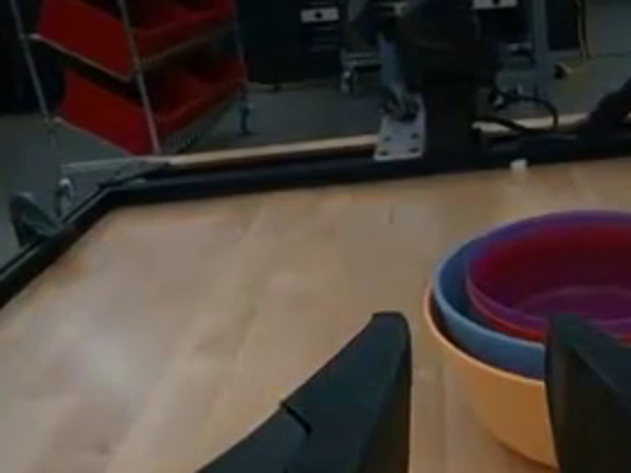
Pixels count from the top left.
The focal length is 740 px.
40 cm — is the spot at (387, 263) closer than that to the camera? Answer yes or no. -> No
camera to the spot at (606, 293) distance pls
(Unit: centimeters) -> 38.6 cm
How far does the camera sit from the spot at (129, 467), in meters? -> 0.401 m
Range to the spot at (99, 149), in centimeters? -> 353.0 cm
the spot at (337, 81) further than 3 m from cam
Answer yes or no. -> Yes
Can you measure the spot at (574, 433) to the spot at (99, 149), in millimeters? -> 3606 mm
